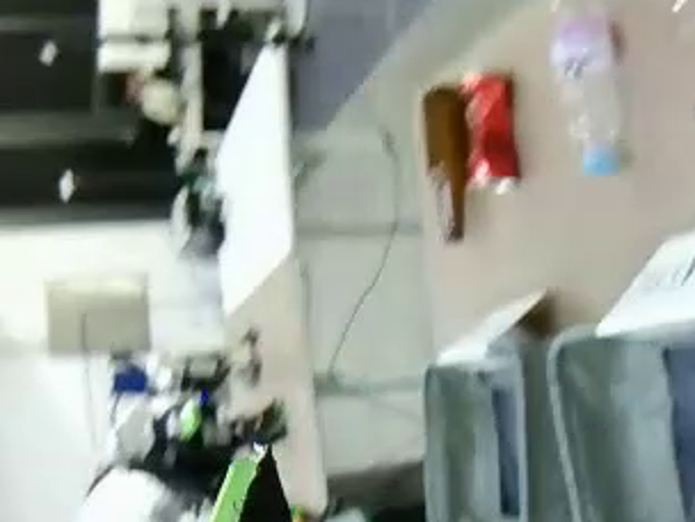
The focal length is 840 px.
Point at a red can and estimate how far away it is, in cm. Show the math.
Location: (485, 90)
Edges: (484, 73), (495, 190)
Span in the image = √((495 − 484)² + (190 − 73)²) = 118 px
Physical span ≈ 13.3 cm
Distance = focal length × physical span / span in the image = 840 × 13.3 / 118 = 94.7 cm
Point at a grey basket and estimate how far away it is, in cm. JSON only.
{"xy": [634, 511], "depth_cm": 68.9}
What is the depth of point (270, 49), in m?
2.043
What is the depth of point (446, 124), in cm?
101.0
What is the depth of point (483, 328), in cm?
94.9
